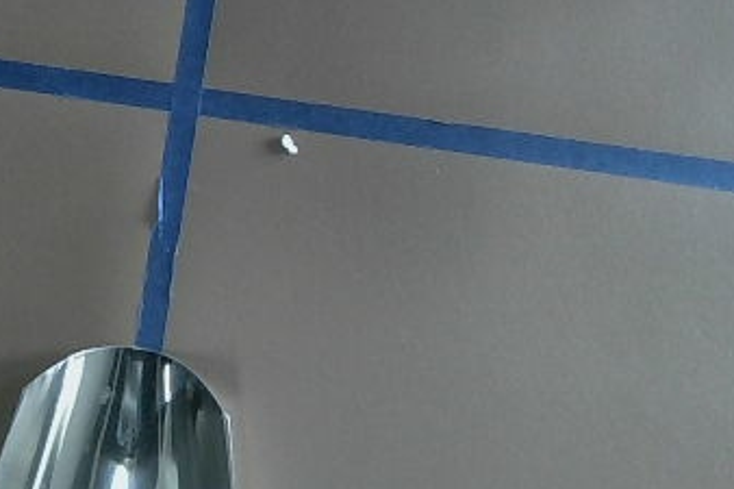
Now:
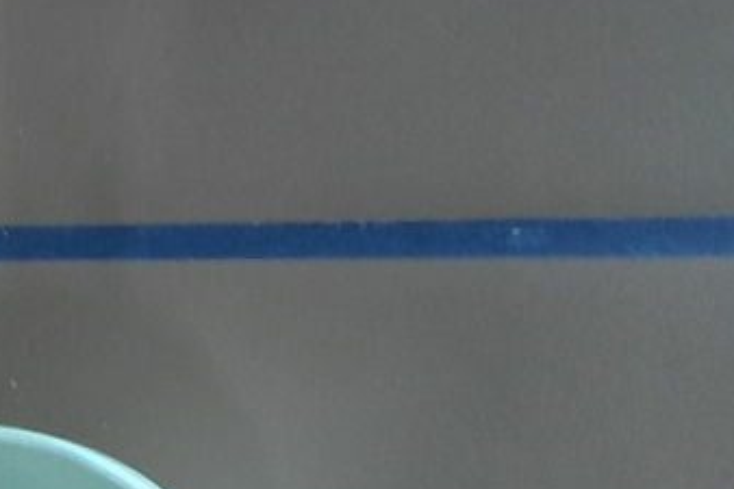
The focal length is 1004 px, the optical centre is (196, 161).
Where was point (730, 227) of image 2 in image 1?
out of view
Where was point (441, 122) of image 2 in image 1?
out of view
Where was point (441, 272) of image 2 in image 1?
out of view
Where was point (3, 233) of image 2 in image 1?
out of view
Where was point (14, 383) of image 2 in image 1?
out of view
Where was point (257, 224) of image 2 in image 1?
out of view
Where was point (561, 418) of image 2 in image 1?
out of view
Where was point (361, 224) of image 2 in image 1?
out of view
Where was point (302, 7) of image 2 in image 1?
out of view
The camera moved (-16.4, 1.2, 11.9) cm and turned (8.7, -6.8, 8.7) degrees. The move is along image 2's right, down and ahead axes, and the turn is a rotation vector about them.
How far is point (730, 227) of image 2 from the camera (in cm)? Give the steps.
Same point in image 1: out of view, so can't triangulate
Estimated depth ≈ 24.8 cm
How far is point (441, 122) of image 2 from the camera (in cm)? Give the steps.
Same point in image 1: out of view, so can't triangulate
Estimated depth ≈ 26.4 cm
